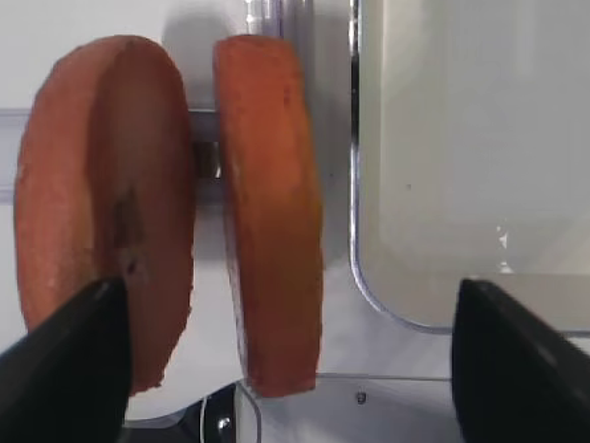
The spot at 475,243 — depth, in cm?
about 23cm

Give me the range from the camera to the spot at 389,52. (in cm)
about 21cm

What is the distance between the camera and the spot at 92,182, in cm?
about 13cm

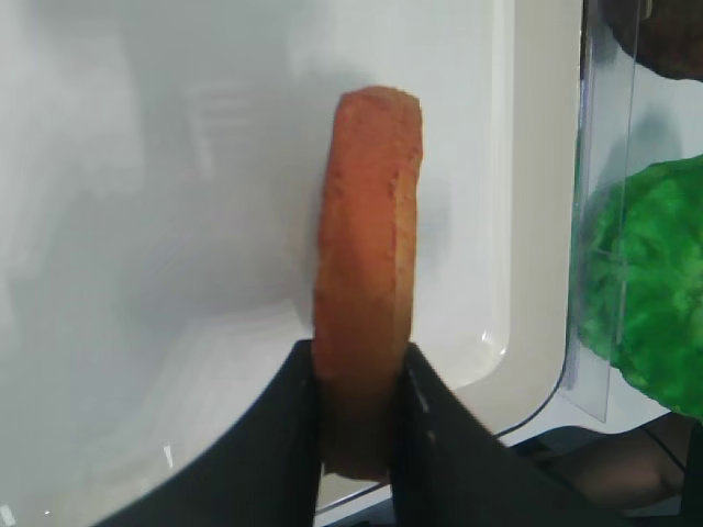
The spot at 442,468 — depth, in cm?
about 7cm

Give me the range from the camera to the spot at 120,131. (in cm)
about 15cm

What is the distance between the camera and the spot at 332,268, in cm?
about 9cm

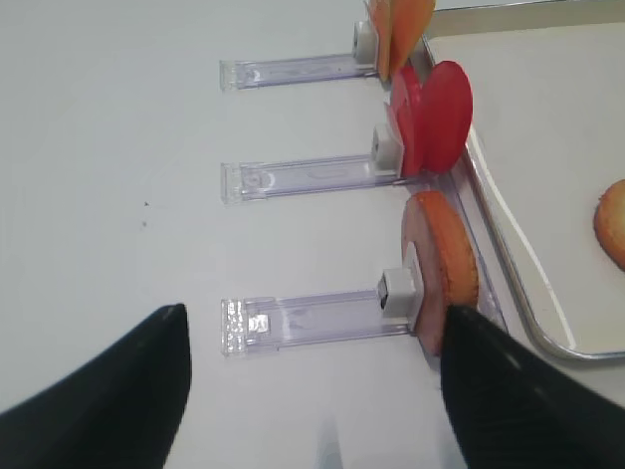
The spot at 230,142 — depth, in cm?
about 43cm

Give me the range from the camera to the spot at 306,146. (in cm)
about 43cm

What is the distance between the camera and the spot at 532,153, in cm?
about 41cm

